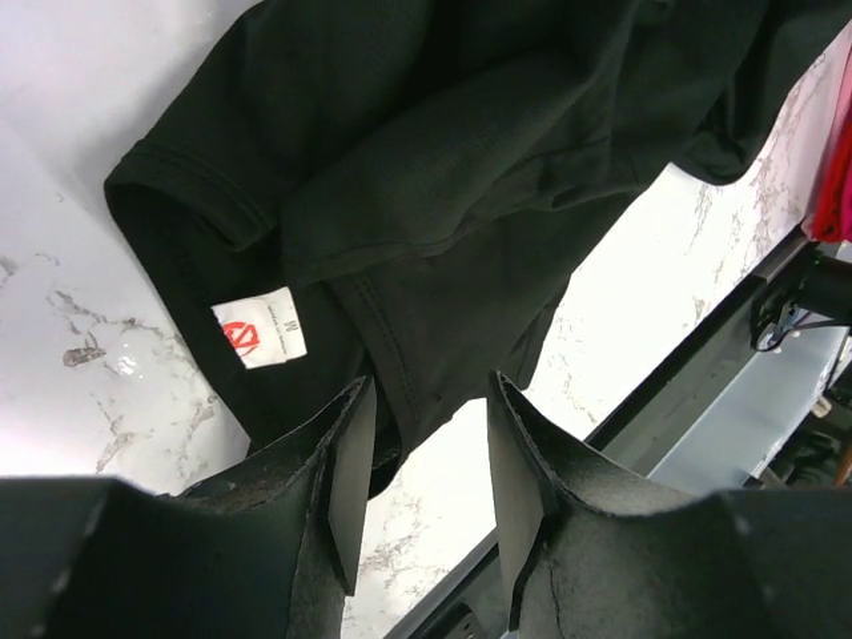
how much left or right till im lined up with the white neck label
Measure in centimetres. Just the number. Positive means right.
-5.9

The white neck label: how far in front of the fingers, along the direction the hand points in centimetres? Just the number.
3.4

